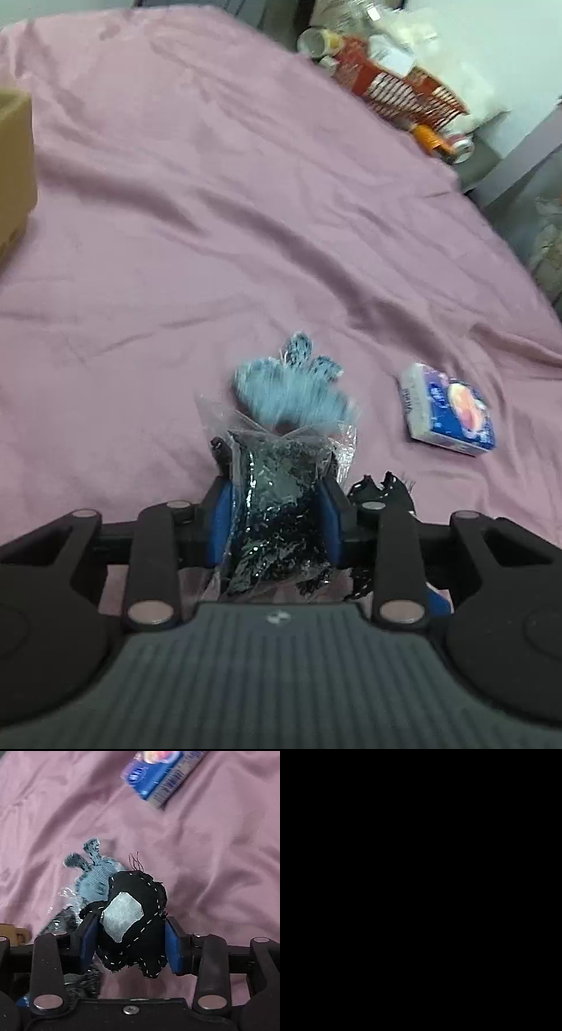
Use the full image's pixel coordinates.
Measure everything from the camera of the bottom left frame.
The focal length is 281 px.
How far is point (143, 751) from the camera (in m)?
0.213
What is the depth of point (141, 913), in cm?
12.6
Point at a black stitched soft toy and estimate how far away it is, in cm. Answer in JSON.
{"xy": [133, 926], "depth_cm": 12.4}
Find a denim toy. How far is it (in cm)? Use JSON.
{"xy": [95, 871], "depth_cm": 22.8}
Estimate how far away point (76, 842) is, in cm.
28.7
